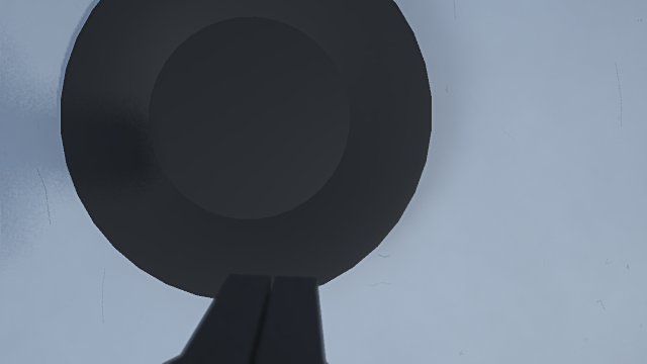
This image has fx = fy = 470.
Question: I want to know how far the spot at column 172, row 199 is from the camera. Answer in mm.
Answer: 260mm.

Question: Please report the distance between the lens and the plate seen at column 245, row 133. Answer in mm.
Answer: 261mm.

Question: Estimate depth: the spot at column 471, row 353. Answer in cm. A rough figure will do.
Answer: 26cm.

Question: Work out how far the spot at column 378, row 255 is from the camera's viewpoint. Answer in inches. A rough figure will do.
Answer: 10in.

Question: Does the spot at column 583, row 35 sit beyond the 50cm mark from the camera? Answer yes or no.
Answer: No.

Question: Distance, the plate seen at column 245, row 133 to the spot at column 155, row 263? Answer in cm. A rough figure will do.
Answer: 8cm.

